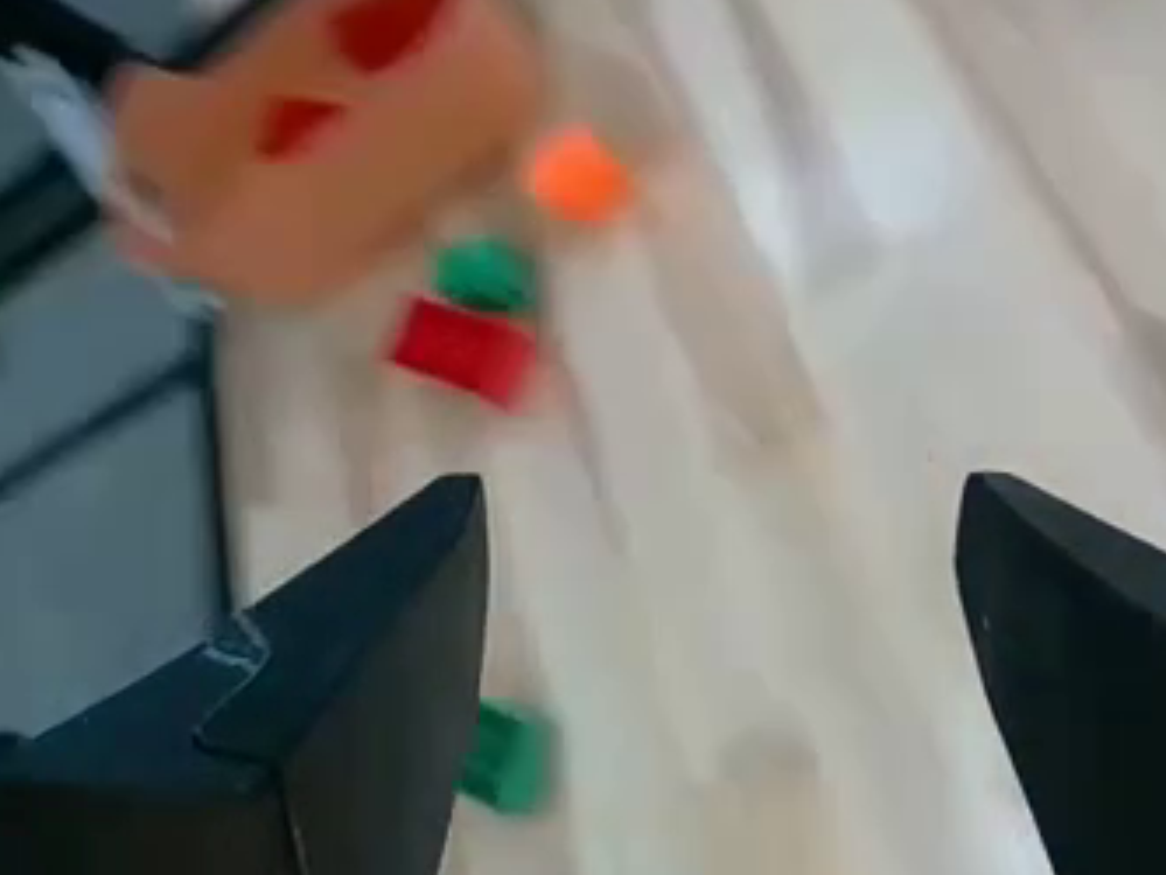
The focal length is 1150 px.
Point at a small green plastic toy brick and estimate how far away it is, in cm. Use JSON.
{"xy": [488, 274], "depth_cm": 46.2}
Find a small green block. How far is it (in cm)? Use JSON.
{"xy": [512, 754], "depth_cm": 38.4}
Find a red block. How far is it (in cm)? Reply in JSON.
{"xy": [463, 348], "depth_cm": 46.1}
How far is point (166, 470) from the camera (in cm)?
188.3
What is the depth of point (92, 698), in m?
1.772
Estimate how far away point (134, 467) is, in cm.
193.4
